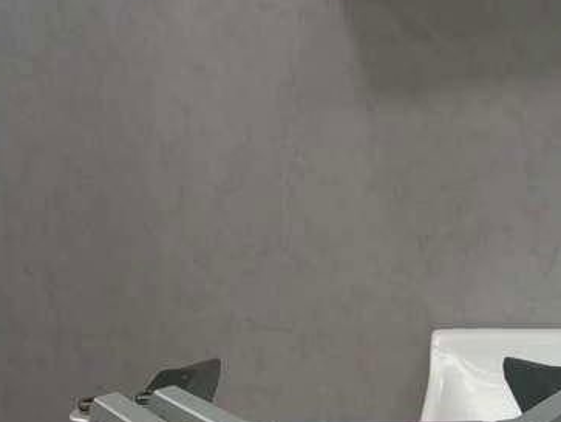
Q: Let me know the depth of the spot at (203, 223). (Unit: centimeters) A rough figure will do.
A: Roughly 67 centimeters.
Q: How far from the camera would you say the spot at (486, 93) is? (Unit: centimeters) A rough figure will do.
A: 55 centimeters.
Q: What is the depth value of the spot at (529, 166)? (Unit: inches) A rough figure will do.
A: Around 22 inches.
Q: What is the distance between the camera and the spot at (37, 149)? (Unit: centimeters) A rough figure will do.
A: Estimated at 72 centimeters.
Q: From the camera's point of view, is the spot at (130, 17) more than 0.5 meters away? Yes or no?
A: Yes
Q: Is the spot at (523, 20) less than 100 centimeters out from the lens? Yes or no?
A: Yes
